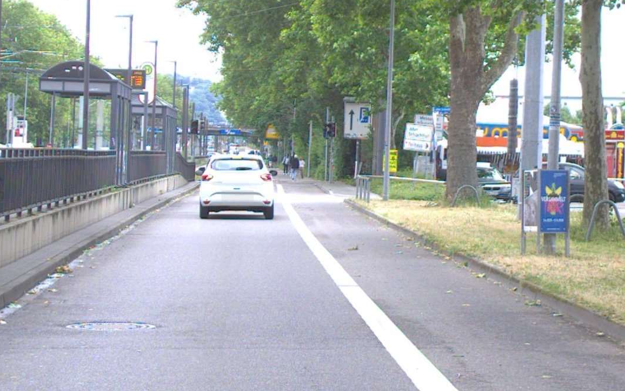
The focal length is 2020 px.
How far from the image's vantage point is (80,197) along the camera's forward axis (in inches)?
1325

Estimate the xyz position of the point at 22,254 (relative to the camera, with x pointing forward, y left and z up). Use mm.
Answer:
(24446, 3527, -706)

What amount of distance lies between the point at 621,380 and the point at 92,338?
4.93 m

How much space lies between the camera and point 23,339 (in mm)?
16865

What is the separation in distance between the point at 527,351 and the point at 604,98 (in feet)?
66.7

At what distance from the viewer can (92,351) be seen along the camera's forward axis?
620 inches

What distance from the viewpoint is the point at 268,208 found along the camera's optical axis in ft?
154

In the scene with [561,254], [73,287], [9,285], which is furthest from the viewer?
[561,254]

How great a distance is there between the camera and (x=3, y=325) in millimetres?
18108

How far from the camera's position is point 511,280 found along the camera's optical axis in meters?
25.2

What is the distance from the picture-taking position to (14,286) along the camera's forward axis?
21359 millimetres

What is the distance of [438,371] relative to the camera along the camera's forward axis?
1458cm

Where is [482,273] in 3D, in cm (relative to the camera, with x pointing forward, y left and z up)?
(2660, -224, -102)

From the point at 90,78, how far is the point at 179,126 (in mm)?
25464

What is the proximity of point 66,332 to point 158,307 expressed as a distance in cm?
324

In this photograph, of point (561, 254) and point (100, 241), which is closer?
point (561, 254)

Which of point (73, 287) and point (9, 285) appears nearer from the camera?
point (9, 285)

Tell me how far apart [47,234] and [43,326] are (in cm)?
948

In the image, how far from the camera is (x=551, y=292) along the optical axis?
2178 cm

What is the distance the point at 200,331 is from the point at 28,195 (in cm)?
875

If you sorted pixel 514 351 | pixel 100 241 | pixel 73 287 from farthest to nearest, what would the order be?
pixel 100 241, pixel 73 287, pixel 514 351

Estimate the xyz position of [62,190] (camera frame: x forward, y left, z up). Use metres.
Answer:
(30.59, 3.80, 0.08)
